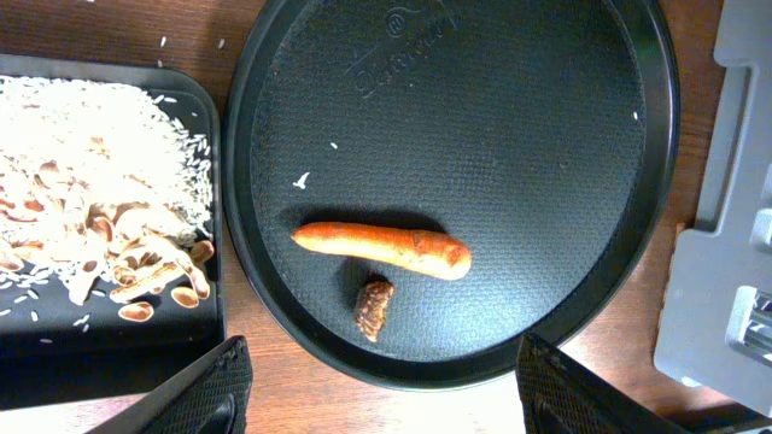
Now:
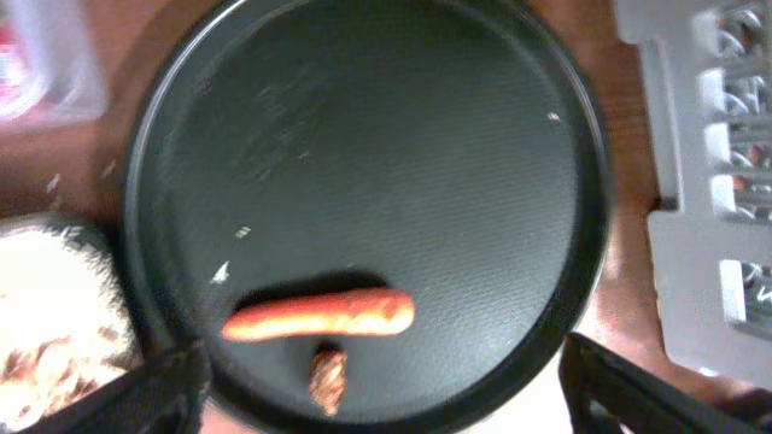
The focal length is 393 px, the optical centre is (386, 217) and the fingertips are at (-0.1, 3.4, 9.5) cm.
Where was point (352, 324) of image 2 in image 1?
[416, 262]
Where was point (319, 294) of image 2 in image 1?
[389, 226]
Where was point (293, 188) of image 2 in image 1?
[392, 115]
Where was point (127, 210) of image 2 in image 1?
[235, 93]
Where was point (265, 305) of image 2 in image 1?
[339, 224]
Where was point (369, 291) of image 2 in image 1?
[436, 235]
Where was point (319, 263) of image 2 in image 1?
[394, 196]
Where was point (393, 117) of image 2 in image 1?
[501, 73]
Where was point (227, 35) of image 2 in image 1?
out of view
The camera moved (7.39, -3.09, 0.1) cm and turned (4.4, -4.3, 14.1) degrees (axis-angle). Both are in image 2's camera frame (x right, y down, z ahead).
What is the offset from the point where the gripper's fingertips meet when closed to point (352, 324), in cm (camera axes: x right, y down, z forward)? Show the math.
In image 1: (416, 262)
Lens distortion: small
Corrected for the turn = (416, 262) rotated by (-4.4, 4.3, -14.1) degrees = (460, 281)
Disparity in x = 460 - 352 = 108 px
Pixels from centre = 460 - 386 = 74 px
Depth = (focal length · move right - pixels from centre · move ahead) / disparity = (393 · 7.39 - 74 · 0.1) / 108 = (2904.27 - 7.4) / 108 = 2896.87 / 108 = 26.8 cm
Right of the camera = (x - centre x) · depth / focal length = (352 - 386) · 26.8 / 393 = -2.3 cm
Down from the camera = (y - centre y) · depth / focal length = (324 - 217) · 26.8 / 393 = 7.3 cm
From the fingertips = (right, down, depth) - fingertips = (-2.3, 7.3, 26.8) - (-0.1, 3.4, 9.5) = (-2.2, 3.9, 17.3) cm
If I closed now, would that point be between the fingertips? no
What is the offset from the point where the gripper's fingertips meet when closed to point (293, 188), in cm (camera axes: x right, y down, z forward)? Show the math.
In image 1: (392, 115)
Lens distortion: small
Corrected for the turn = (392, 115) rotated by (-4.4, 4.3, -14.1) degrees = (400, 144)
Disparity in x = 400 - 293 = 107 px
Pixels from centre = 400 - 386 = 14 px
Depth = (focal length · move right - pixels from centre · move ahead) / disparity = (393 · 7.39 - 14 · 0.1) / 107 = (2904.27 - 1.4) / 107 = 2902.87 / 107 = 27.1 cm
Right of the camera = (x - centre x) · depth / focal length = (293 - 386) · 27.1 / 393 = -6.4 cm
Down from the camera = (y - centre y) · depth / focal length = (188 - 217) · 27.1 / 393 = -2.0 cm
From the fingertips = (right, down, depth) - fingertips = (-6.4, -2.0, 27.1) - (-0.1, 3.4, 9.5) = (-6.3, -5.4, 17.6) cm
If I closed now, would that point be between the fingertips? no
